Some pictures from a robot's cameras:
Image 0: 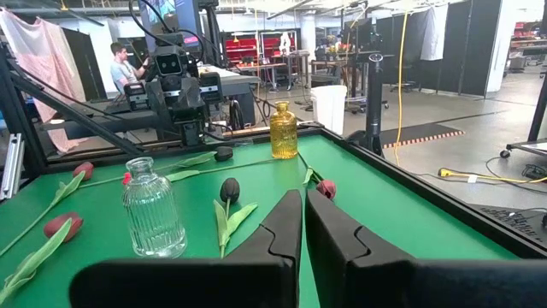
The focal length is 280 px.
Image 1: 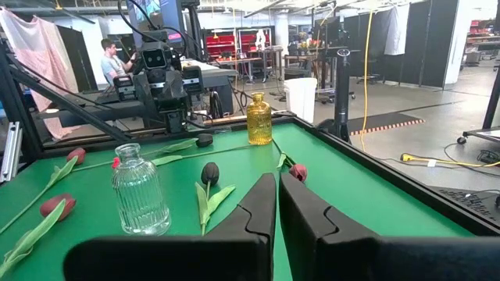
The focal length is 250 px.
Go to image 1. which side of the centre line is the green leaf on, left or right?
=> left
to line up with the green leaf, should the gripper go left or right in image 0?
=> left
